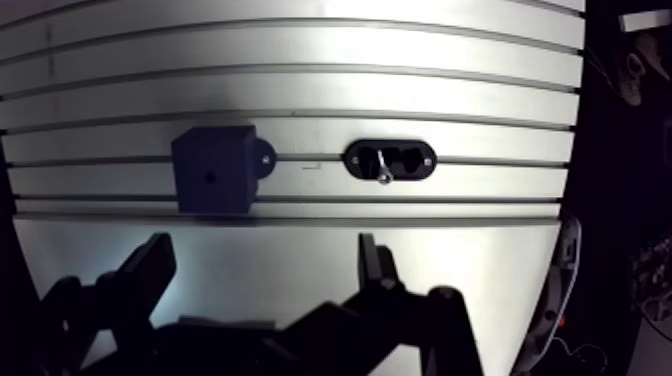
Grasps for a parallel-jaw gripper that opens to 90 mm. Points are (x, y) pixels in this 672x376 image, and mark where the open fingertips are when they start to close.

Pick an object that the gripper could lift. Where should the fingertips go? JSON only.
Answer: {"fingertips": [[372, 192], [399, 138]]}

